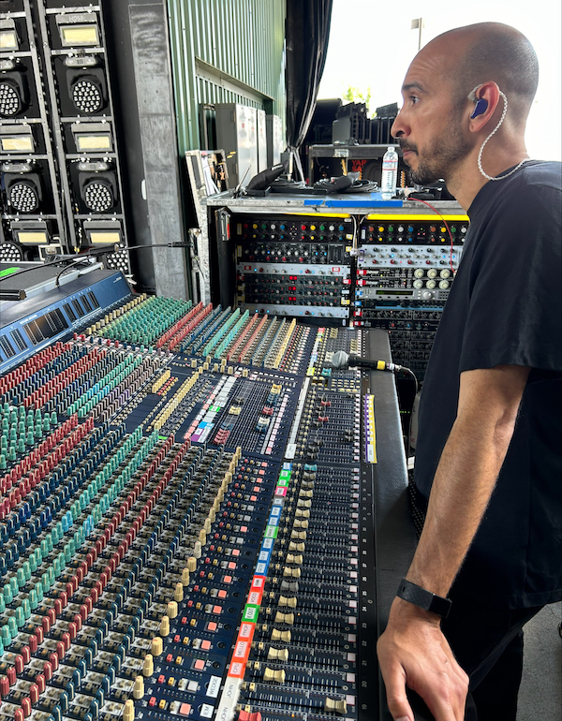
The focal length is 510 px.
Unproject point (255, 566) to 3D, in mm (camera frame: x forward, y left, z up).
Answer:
(1071, 55, -436)

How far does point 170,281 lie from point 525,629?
3166mm

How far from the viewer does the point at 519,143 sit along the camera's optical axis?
1070 millimetres

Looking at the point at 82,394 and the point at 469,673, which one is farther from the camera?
the point at 82,394

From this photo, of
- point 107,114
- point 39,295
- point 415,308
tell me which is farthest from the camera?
point 107,114

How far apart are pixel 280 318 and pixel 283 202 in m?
0.64

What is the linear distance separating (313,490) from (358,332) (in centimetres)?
126

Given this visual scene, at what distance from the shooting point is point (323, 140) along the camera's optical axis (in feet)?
27.7

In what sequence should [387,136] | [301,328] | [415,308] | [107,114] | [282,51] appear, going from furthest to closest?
1. [282,51]
2. [387,136]
3. [107,114]
4. [415,308]
5. [301,328]

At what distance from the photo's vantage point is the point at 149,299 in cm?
243

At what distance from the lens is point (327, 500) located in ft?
4.21

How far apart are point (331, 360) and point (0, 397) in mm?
1184

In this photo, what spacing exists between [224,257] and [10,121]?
2.60m

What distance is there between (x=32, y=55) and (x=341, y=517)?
168 inches

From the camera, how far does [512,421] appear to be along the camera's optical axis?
0.90m

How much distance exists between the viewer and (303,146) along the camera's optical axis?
9016 millimetres

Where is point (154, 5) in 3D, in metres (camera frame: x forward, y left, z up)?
(3.39, 0.85, 2.39)

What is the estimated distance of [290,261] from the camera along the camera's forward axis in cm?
291

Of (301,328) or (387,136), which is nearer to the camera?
(301,328)

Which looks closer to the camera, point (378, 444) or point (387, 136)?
point (378, 444)

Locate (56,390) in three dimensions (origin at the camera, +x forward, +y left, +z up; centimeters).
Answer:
(155, 69, -9)

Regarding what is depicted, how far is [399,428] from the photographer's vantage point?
162cm

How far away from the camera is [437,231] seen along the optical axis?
9.25 ft
